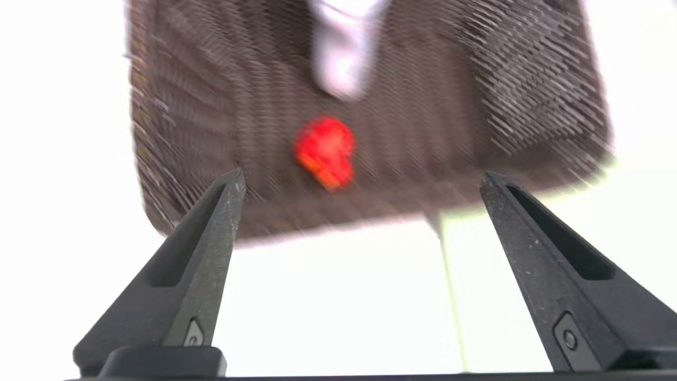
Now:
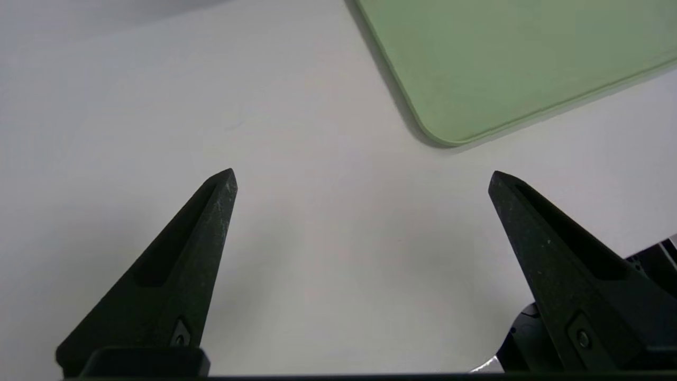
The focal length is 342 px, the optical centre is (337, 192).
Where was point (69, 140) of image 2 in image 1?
out of view
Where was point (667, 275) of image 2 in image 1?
out of view
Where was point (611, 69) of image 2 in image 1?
out of view
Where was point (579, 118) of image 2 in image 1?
out of view
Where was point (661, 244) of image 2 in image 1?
out of view
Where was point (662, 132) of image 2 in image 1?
out of view
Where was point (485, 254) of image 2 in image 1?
out of view
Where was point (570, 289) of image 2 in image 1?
on the gripper
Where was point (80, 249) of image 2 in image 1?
out of view
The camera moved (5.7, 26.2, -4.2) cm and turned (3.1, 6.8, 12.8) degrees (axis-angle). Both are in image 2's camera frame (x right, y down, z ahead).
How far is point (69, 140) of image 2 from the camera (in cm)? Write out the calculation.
Match in image 1: out of view, so can't triangulate
Estimated depth ≈ 29.0 cm
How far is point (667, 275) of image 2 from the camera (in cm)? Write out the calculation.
Match in image 1: out of view, so can't triangulate
Estimated depth ≈ 29.5 cm
